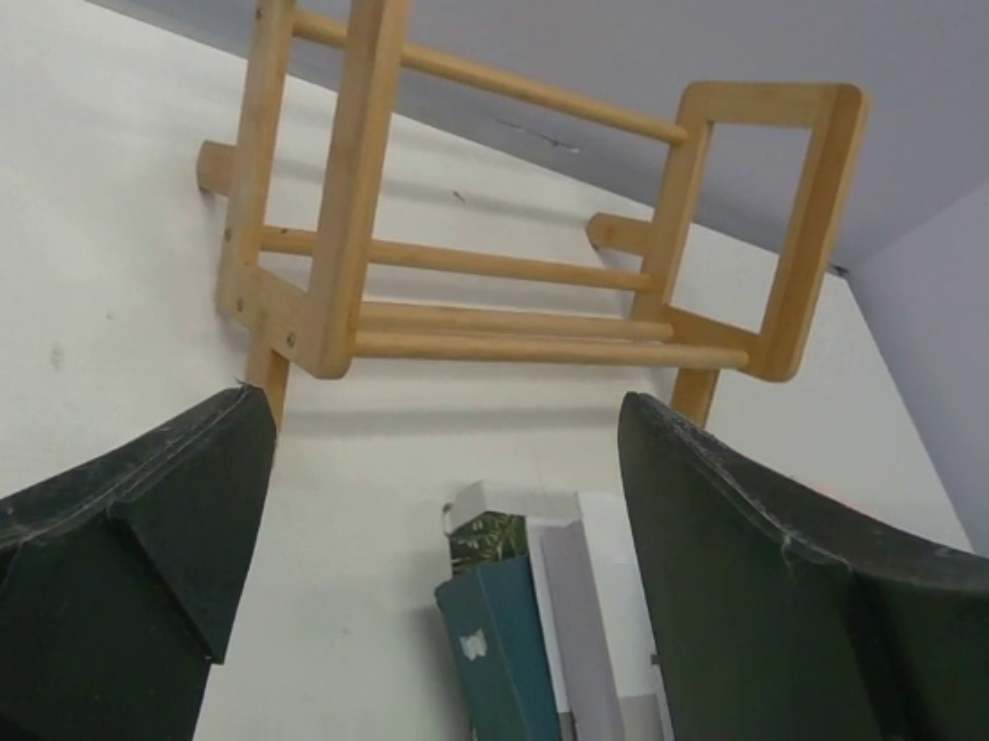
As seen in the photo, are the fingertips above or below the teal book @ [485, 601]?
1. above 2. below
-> 1
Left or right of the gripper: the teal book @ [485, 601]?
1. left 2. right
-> 2
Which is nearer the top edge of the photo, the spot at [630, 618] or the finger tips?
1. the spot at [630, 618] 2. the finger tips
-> 2
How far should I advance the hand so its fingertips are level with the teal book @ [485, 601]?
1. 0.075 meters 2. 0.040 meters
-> 2
